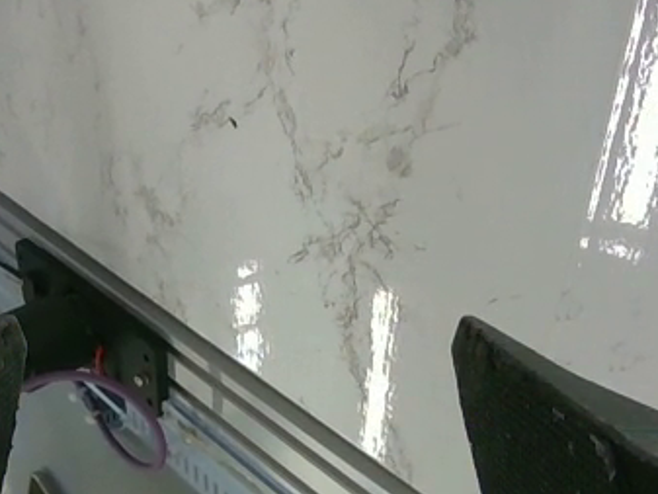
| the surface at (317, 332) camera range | 40.1 cm |
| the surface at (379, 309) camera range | 36.3 cm |
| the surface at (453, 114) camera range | 29.7 cm |
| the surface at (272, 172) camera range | 38.1 cm |
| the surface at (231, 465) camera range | 50.1 cm |
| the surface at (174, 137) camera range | 42.8 cm |
